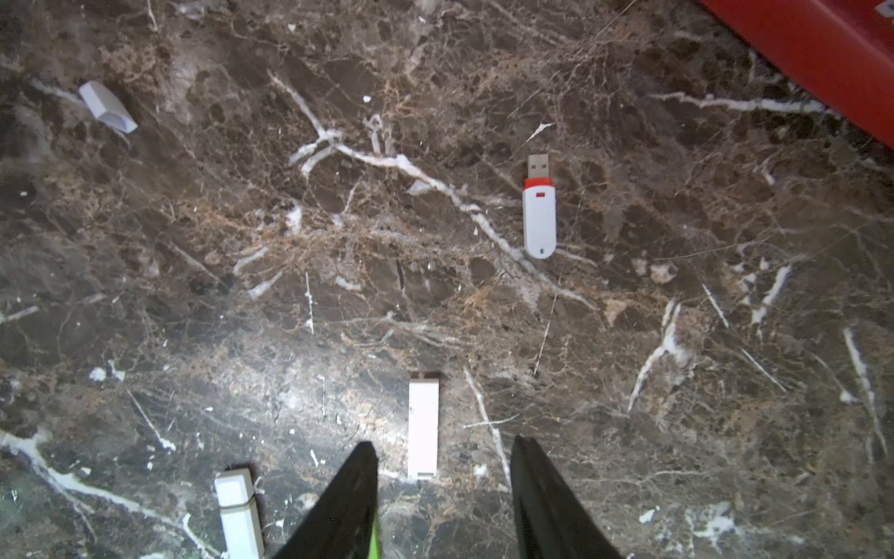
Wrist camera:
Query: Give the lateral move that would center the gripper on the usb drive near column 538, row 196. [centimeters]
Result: Right by 5.2 cm
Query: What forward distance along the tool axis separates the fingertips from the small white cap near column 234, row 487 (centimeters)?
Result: 5.1 cm
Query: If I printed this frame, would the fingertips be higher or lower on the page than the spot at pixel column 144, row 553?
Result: Higher
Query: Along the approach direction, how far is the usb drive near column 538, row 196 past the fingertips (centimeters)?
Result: 11.7 cm
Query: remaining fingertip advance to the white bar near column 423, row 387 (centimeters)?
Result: 7.6 cm
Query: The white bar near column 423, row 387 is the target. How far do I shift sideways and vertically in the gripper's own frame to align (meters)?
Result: Left by 0.014 m, down by 0.049 m
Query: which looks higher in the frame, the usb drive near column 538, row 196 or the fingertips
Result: The usb drive near column 538, row 196
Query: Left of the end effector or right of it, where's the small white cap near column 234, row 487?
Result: Left
